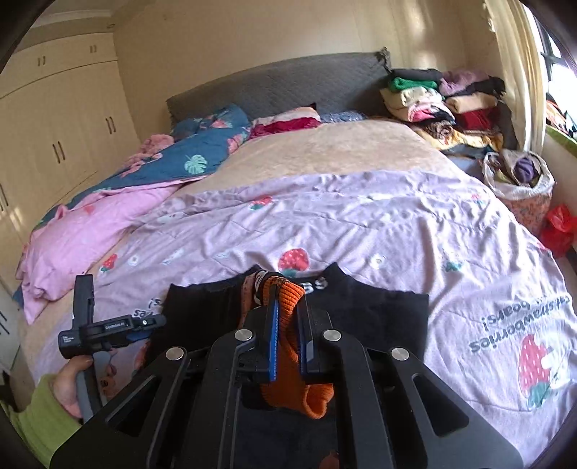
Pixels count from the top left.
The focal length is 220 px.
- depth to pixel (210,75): 1.699 metres.
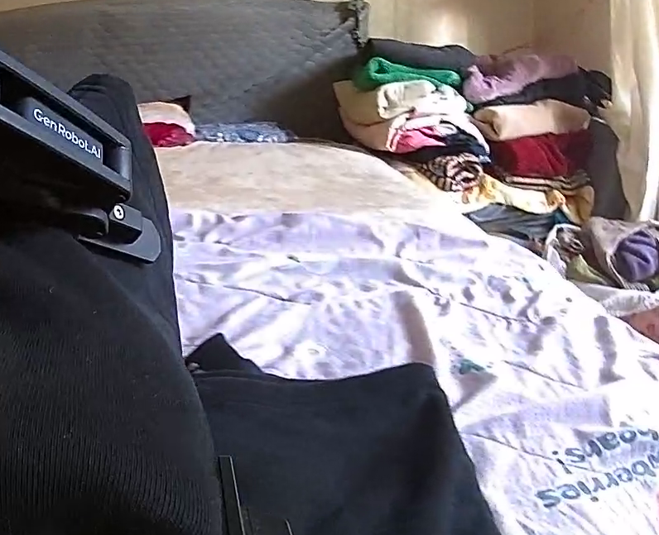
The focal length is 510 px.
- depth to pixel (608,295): 1.269 metres.
